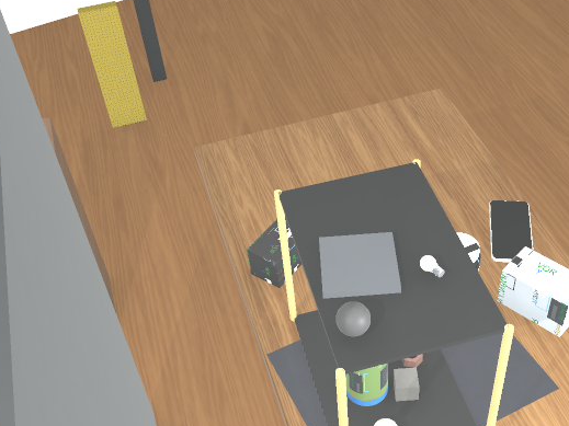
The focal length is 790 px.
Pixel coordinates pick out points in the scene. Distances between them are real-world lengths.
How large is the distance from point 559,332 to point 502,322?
1.255 ft

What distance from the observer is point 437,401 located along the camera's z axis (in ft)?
4.008

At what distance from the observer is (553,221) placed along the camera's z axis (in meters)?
2.784

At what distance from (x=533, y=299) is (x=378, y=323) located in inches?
16.97

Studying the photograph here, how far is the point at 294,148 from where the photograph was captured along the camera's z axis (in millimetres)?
1711

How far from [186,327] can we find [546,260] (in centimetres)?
151.4

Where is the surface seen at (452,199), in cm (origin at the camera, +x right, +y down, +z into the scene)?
(33.5, -2.6, 155.5)

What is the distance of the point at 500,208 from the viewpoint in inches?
59.60

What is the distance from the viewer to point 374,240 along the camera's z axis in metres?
1.067

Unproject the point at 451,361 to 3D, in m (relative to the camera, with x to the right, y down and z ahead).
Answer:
(0.274, 0.246, 1.280)

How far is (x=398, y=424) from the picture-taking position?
1199mm

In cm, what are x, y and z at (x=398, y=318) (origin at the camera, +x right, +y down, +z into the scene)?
(14.3, 13.2, 98.0)

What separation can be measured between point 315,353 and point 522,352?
0.344m

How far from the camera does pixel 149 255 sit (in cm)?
283.7

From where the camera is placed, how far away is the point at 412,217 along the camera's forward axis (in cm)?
110.6

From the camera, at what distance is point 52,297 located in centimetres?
115.2
